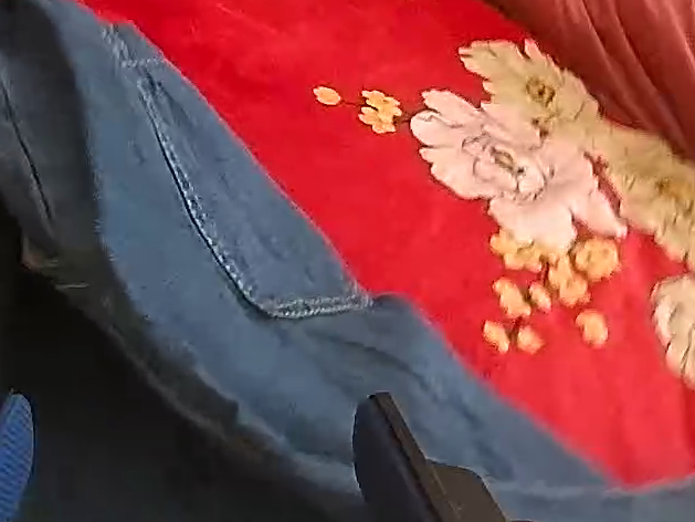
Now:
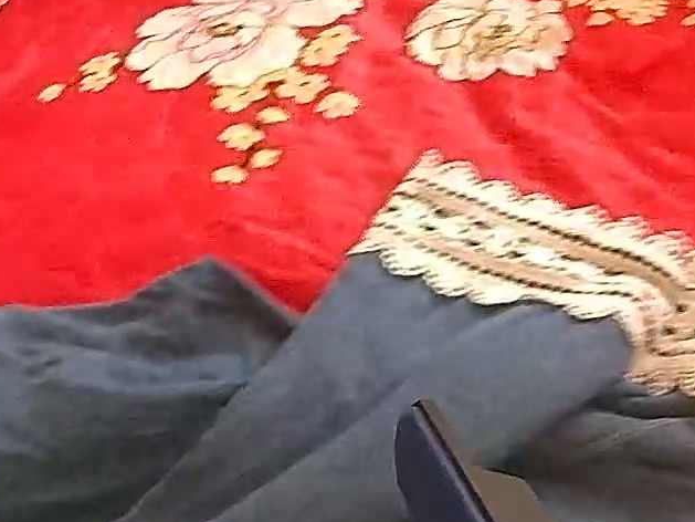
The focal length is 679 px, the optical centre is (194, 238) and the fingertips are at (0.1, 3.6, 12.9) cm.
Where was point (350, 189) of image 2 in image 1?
[590, 432]
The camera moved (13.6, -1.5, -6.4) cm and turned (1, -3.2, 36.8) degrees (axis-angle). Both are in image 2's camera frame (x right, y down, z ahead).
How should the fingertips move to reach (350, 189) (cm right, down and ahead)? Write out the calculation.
Match in image 1: (590, 432)
Lens distortion: too large to triangulate
Depth by eye ≈ 31.3 cm
Right of the camera ≈ 7.4 cm
Down from the camera ≈ -2.3 cm
From the fingertips = (right, down, depth) − fingertips = (7.4, -2.3, 31.3) − (0.1, 3.6, 12.9) = (7.3, -5.9, 18.4) cm
If I closed now, would that point be between the fingertips? no
